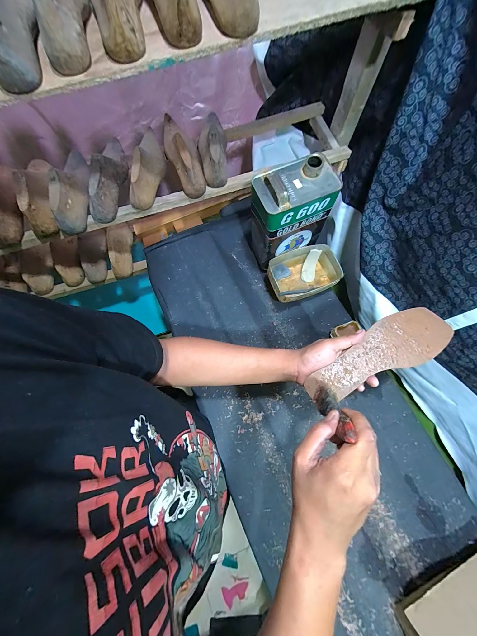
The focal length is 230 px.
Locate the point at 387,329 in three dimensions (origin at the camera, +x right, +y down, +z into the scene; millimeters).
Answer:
(245, 19, 376)

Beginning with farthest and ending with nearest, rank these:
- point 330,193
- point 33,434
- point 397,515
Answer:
1. point 397,515
2. point 330,193
3. point 33,434

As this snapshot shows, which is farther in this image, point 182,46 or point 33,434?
point 182,46

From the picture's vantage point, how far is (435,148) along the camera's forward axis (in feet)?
1.543

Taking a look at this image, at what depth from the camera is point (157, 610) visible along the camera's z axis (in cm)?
18.4

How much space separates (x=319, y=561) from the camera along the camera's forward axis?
0.223 m

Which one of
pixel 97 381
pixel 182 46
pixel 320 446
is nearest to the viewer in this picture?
pixel 97 381

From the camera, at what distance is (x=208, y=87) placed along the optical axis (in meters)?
0.769

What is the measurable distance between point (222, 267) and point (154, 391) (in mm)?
457

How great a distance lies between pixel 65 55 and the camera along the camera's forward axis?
0.294m

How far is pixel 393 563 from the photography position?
1.559 feet

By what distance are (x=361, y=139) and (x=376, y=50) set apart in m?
0.166

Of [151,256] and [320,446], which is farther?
[151,256]

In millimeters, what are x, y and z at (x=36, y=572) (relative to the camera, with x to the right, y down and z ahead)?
(-116, 147, 131)

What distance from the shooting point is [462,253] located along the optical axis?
1.487ft

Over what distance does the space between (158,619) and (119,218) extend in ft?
2.046

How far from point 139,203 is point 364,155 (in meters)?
0.588

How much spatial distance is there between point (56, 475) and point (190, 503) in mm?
177

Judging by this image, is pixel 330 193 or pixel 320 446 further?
pixel 330 193

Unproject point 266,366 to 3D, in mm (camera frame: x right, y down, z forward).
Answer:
(49, 84, 397)

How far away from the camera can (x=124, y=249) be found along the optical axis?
687 millimetres

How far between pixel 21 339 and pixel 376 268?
0.765m

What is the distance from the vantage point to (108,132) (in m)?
0.740
